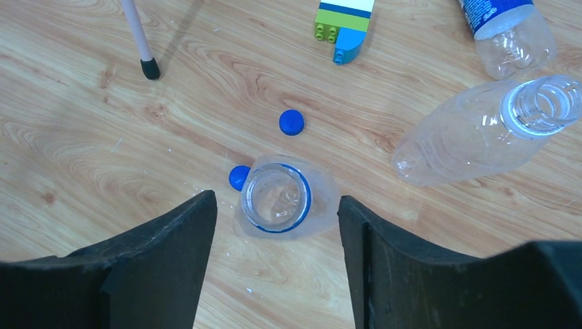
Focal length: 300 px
**Let me know the depth of the unlabelled bottle @ (473, 137). Give it in cm.**
19.0 centimetres

**Tell me the distance from the viewpoint to the blue cap @ (292, 122). Give it in cm.**
35.3 centimetres

**Please tell me the depth of the spot at (412, 241) as seen from the camera. Give it in cm.**
8.5 centimetres

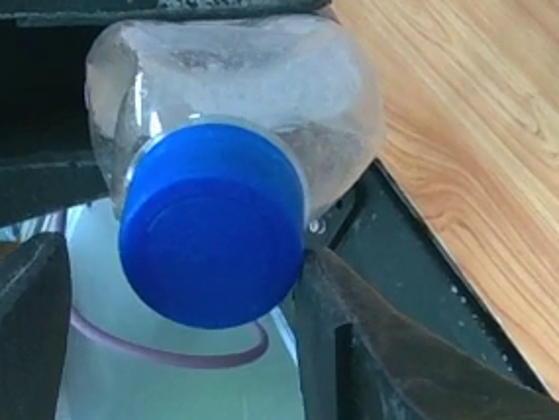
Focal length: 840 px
**Let me know the depth of the dark blue cap @ (210, 224). Give it in cm.**
13.0 centimetres

**Tell me the distance from the viewpoint to the spot at (63, 303). Give it in cm.**
14.5 centimetres

**Please tell me the depth of the spot at (81, 122) as seen from the camera. Give it in cm.**
23.2 centimetres

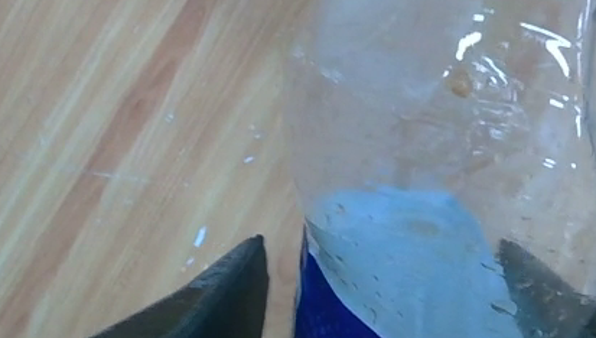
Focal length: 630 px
**Let me know the depth of the spot at (347, 330). Give it in cm.**
9.3 centimetres

**Tell me the distance from the viewpoint to the spot at (292, 77). Give it in cm.**
27.6 centimetres

**Please tell me the depth of the spot at (576, 327) as seen from the camera. Give it in cm.**
8.9 centimetres

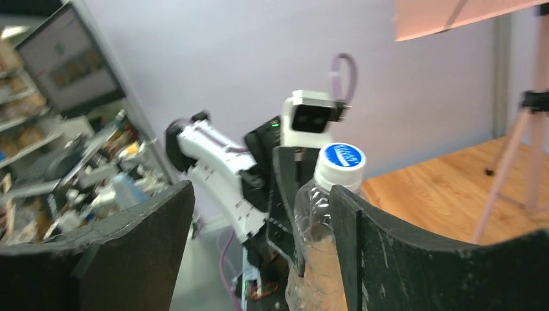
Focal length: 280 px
**Let me know the depth of the spot at (131, 195). Give it in cm.**
102.2 centimetres

**Tell me the distance from the viewpoint to the cap @ (343, 159). Give it in cm.**
17.8 centimetres

**Please tell me the depth of the spot at (197, 167) as seen from the camera. Give it in cm.**
57.8 centimetres

